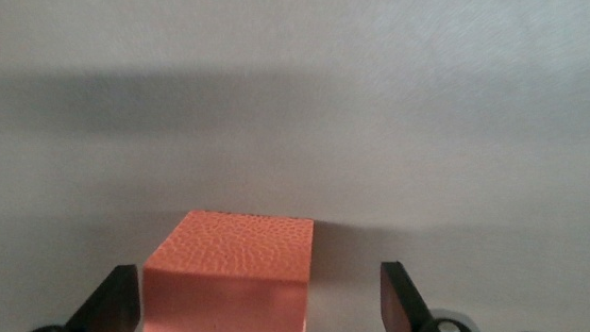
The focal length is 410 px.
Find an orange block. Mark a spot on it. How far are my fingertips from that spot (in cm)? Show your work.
Where the fingertips would meet: at (261, 268), depth ≈ 16.4 cm
Orange block: at (228, 277), depth ≈ 13.5 cm
Forward = object depth - fingertip depth = 13.5 - 16.4 = -2.9 cm
Right of the fingertips ≈ -0.9 cm
Down from the fingertips ≈ -0.8 cm
Straight-line distance = √(forward² + right² + down²) = √((-2.9)² + (-0.9)² + (-0.8)²) = 3.1 cm
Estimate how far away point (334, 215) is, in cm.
19.5
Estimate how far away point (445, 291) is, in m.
0.20
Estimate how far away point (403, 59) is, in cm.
18.3
